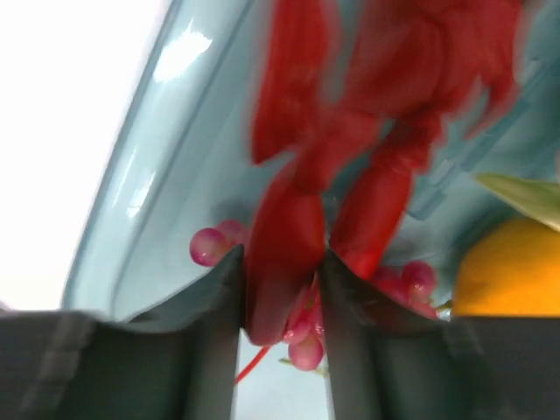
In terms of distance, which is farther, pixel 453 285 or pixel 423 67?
pixel 453 285

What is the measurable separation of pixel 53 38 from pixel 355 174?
13.5 centimetres

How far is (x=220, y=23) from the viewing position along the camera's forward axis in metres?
0.139

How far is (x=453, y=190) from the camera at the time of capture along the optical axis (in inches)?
6.97

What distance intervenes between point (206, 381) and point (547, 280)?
0.518 feet

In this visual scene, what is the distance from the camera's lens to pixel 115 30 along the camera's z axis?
0.452 ft

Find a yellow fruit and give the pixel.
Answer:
(512, 267)

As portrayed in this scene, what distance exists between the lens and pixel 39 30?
0.136 meters

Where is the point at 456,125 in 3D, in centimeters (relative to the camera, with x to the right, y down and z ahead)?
(8.0, -4.0, 15.8)

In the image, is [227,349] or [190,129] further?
[190,129]

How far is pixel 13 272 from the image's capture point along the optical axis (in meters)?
0.195

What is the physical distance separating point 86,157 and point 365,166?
0.131 meters

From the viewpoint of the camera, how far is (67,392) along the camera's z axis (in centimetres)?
3.0

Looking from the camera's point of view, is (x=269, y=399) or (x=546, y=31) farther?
(x=269, y=399)

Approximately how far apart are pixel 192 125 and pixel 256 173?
0.037 metres

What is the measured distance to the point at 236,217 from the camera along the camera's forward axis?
176 mm

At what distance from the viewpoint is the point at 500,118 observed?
0.158 m

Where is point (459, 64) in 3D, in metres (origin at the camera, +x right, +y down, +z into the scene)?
(0.054, -0.045, 0.104)

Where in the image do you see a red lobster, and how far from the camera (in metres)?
(289, 236), 0.112 metres
